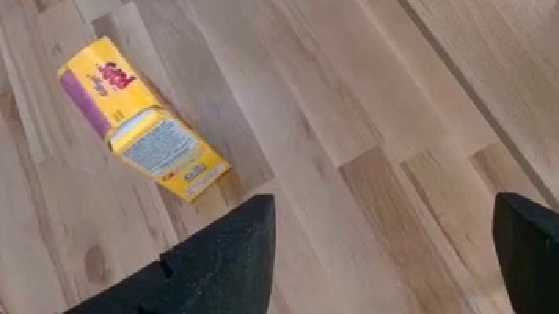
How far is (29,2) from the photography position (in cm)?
53.0

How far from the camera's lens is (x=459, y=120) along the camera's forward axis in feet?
1.269

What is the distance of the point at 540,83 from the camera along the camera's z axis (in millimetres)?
231

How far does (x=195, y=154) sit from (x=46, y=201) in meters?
0.162

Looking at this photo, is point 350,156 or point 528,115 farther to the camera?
point 350,156

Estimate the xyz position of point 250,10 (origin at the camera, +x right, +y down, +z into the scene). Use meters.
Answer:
(-0.026, -0.135, 0.467)

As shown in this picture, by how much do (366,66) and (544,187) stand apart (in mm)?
226

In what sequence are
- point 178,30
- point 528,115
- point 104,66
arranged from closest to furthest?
1. point 528,115
2. point 104,66
3. point 178,30

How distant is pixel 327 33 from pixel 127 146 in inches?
8.30

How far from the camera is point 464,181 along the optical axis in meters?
0.371

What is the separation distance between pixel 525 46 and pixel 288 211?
0.217 metres

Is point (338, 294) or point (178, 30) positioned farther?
point (178, 30)

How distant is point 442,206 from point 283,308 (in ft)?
0.450

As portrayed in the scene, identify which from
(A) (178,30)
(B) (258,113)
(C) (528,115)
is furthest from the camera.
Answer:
(A) (178,30)

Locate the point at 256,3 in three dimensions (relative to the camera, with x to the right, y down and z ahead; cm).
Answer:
(-2.0, -14.2, 46.7)

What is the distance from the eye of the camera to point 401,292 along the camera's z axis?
14.05 inches

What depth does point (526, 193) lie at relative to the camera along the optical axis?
0.357m

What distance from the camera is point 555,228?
0.263ft

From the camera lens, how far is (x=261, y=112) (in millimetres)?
429

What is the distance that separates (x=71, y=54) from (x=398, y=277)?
359mm

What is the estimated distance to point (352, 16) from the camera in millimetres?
440

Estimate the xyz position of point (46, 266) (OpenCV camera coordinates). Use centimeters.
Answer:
(-18.1, 8.5, 42.8)
